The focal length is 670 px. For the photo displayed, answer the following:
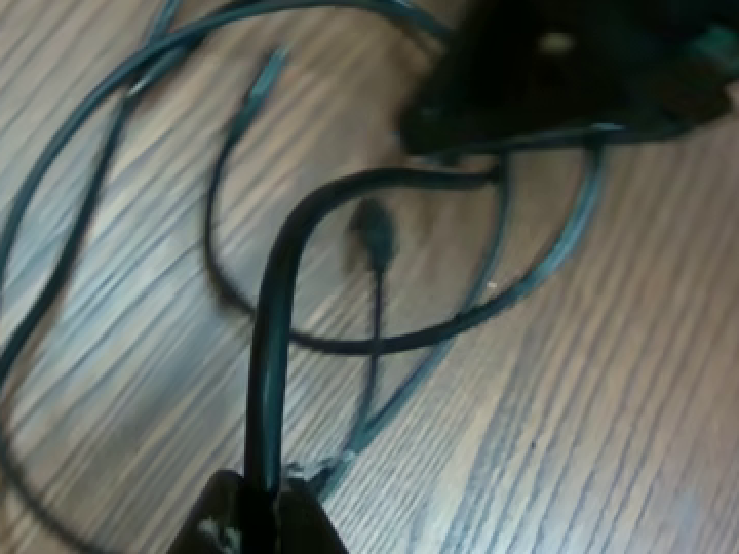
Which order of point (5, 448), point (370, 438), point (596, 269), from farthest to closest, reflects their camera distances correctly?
point (596, 269) → point (370, 438) → point (5, 448)

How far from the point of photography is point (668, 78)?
0.533ft

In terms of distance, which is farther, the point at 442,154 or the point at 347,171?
the point at 347,171

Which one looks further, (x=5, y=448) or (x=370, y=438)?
(x=370, y=438)

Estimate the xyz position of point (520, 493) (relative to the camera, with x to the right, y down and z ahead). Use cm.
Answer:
(5.5, 8.1, 26.1)

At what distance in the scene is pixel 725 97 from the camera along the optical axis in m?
0.183

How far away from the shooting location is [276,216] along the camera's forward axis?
24.5cm

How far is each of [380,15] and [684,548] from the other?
0.244m

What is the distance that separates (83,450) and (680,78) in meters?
0.200

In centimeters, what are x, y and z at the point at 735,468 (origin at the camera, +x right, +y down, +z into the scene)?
(14.8, 7.8, 29.6)

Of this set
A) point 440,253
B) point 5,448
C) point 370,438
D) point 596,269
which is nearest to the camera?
point 5,448

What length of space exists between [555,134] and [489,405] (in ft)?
0.367

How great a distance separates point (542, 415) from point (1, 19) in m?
0.250

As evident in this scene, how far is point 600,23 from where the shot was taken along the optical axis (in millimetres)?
161

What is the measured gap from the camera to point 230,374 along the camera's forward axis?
0.230 m

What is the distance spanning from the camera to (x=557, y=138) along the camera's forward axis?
0.656 feet

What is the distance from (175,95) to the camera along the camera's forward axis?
23.9cm

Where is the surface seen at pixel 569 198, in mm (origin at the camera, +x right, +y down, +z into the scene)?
(81, -33, 291)

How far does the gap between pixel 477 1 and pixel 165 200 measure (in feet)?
0.397

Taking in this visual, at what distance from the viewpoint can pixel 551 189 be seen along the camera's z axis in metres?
0.288

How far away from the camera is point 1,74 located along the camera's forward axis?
0.717 feet

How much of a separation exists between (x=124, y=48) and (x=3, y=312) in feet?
0.347
